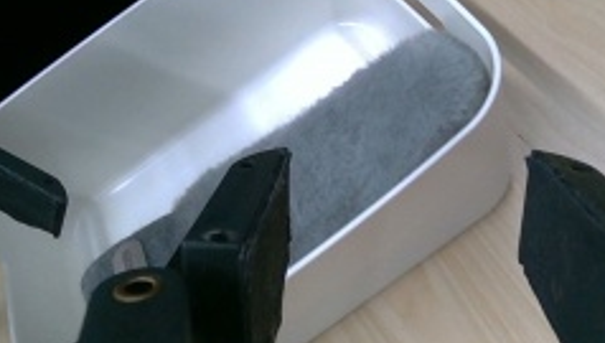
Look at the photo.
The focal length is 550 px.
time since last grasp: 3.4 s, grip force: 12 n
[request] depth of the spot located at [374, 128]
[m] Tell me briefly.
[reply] Its depth is about 0.248 metres.
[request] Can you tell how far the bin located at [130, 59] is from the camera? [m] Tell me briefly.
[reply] Around 0.343 metres.
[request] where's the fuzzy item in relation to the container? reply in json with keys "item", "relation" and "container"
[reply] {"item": "grey fuzzy item", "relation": "in", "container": "white bin"}
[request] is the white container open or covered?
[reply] open at the top
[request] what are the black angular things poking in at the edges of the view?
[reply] they look like the fingers of a gripper.
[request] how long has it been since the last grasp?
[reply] 3.4 s
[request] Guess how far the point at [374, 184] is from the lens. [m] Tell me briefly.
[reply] It's roughly 0.238 metres from the lens.
